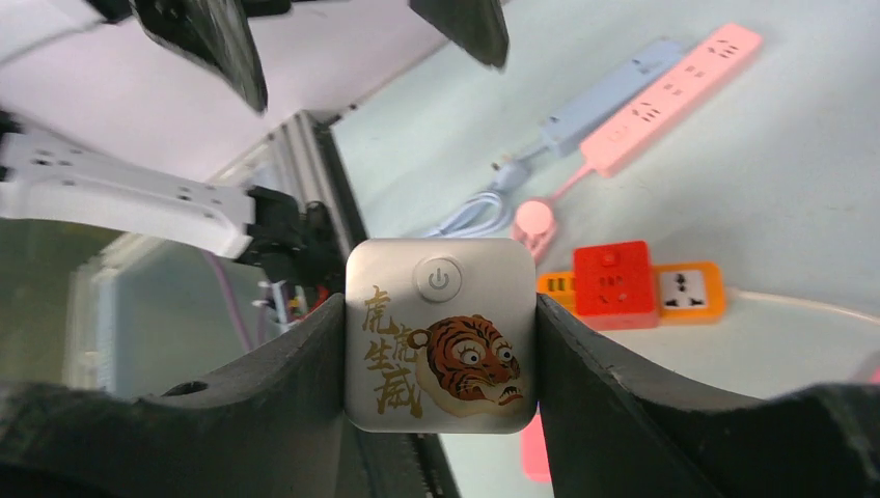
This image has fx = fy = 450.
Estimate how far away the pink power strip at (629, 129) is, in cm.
48.0
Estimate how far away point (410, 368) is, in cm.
11.9
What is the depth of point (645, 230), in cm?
44.7
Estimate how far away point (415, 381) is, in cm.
11.9
